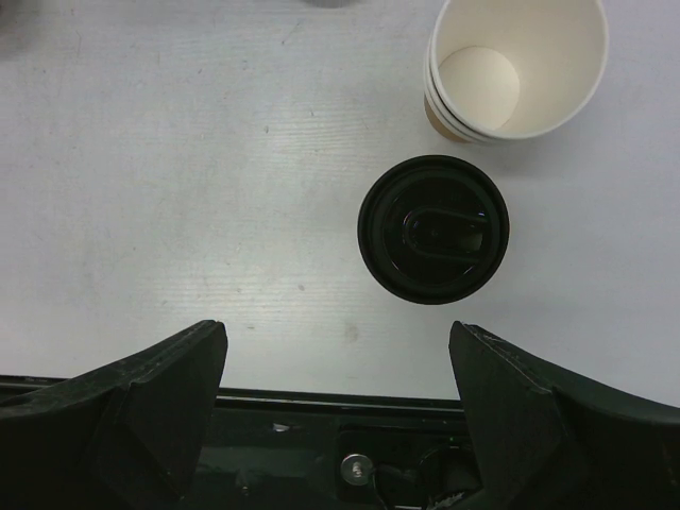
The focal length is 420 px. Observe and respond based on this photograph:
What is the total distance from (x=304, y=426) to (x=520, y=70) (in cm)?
33.1

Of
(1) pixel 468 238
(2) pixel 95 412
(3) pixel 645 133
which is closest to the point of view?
(2) pixel 95 412

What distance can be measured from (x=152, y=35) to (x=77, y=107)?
88mm

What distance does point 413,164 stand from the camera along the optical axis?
0.791ft

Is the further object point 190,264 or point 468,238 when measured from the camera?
point 190,264

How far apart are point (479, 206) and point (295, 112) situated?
175 millimetres

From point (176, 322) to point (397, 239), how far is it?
0.746 feet

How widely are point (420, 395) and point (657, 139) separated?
27.6 centimetres

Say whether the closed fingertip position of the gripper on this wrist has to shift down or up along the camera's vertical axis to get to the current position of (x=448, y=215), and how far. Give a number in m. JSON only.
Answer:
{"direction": "up", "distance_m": 0.040}

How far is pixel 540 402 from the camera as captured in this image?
82 mm

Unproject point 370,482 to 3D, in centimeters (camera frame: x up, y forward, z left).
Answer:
(-20.4, 37.1, -2.9)

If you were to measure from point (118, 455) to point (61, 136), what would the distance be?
36.1 cm

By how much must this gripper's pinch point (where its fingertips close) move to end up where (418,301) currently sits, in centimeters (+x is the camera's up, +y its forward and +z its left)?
(-0.9, 10.0, -5.1)

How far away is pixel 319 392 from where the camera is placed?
0.366m

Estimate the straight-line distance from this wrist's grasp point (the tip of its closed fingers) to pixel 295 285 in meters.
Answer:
0.207

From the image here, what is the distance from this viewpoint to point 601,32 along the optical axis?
203 millimetres

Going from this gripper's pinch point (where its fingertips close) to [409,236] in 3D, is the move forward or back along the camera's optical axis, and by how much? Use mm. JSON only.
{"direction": "forward", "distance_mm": 88}

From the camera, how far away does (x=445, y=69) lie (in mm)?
294

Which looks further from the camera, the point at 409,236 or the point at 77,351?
the point at 77,351

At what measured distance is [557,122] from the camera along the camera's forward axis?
0.212m

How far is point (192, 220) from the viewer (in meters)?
0.352

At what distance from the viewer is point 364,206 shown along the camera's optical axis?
0.248m

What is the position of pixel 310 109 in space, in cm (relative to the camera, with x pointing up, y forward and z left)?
(11.5, 33.3, 2.2)

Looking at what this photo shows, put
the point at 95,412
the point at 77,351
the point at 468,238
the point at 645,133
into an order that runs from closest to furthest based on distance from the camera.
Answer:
the point at 95,412, the point at 468,238, the point at 645,133, the point at 77,351

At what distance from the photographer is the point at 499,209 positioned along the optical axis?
0.785 feet

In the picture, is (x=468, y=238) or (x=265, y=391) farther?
(x=265, y=391)

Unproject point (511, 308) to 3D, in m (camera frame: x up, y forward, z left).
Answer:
(-0.045, 0.343, -0.143)
